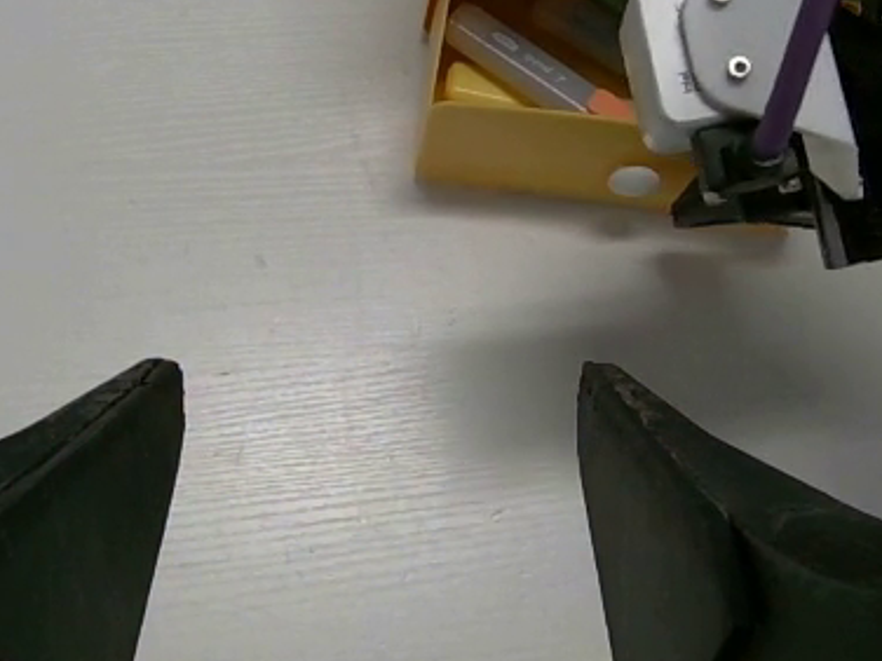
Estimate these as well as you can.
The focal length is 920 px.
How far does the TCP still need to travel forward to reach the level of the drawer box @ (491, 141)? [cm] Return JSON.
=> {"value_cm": 21.0}
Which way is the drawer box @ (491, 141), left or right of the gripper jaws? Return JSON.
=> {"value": "right"}
